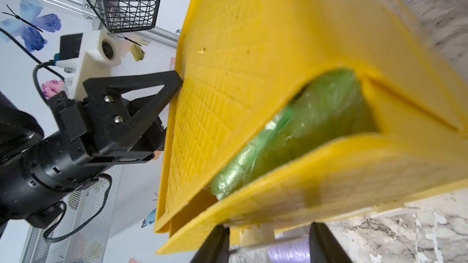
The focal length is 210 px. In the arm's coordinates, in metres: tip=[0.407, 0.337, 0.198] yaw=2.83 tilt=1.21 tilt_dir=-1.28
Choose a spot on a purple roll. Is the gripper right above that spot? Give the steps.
Purple roll: pixel (291, 253)
Spot straight below the gripper: (436, 229)
Offset right in the picture ≈ -0.174 m
Offset up in the picture ≈ -0.036 m
Picture right, in the arm's axes = (cos(yaw), sin(yaw)) = (cos(2.83), sin(2.83)) = (-0.952, 0.307)
Picture up, in the arm's axes = (-sin(yaw), cos(yaw)) = (-0.307, -0.952)
Move = offset right × picture right + offset up × picture up = -0.174 × (-0.952, 0.307) + (-0.036) × (-0.307, -0.952) = (0.177, -0.019) m
New position = tip + move = (0.407, 0.337) + (0.177, -0.019) = (0.584, 0.318) m
Length of the move = √(0.177² + (-0.019)²) = 0.178 m
Lined up (within 0.02 m)? 0.178 ≥ 0.02, so no
